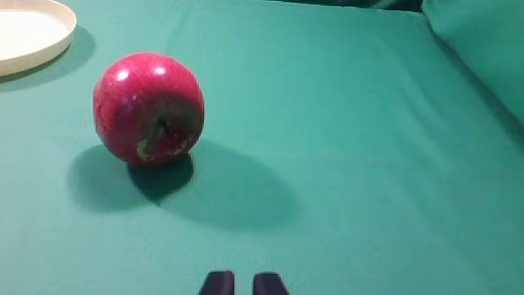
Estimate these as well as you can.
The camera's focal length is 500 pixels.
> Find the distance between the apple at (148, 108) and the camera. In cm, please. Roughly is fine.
33 centimeters
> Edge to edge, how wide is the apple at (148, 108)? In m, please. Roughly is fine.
0.08 meters
